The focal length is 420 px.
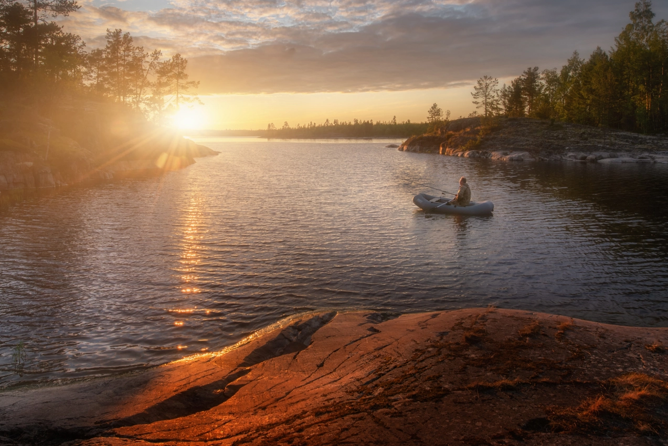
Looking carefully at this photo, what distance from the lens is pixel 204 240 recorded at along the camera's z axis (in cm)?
2199

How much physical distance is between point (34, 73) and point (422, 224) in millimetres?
50839

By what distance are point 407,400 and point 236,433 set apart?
261 cm

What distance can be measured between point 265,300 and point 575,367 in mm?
8890

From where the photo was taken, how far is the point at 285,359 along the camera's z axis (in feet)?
31.5

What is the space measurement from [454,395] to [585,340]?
408 centimetres

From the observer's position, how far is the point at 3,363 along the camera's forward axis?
9684 mm

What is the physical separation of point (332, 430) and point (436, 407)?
164cm

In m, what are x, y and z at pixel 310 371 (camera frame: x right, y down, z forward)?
(-0.53, 2.88, 8.83)

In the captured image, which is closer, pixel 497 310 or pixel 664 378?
pixel 664 378

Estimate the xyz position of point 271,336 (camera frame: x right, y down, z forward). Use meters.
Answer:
(-1.59, 2.67, 10.53)

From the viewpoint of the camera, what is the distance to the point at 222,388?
27.4 ft

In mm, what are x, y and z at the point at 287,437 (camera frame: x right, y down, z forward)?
(-665, 2813, 6011)

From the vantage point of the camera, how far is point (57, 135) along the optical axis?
152 feet

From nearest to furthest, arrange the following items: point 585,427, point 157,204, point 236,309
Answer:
point 585,427, point 236,309, point 157,204

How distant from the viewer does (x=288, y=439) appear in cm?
594

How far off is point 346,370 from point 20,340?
877cm

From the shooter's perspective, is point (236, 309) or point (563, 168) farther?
point (563, 168)

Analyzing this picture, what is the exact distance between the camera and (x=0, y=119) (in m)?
39.6

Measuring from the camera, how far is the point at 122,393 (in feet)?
26.3

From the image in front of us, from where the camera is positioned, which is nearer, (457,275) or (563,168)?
(457,275)

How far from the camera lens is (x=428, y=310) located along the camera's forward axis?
45.4 feet

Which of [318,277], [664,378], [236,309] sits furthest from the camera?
[318,277]
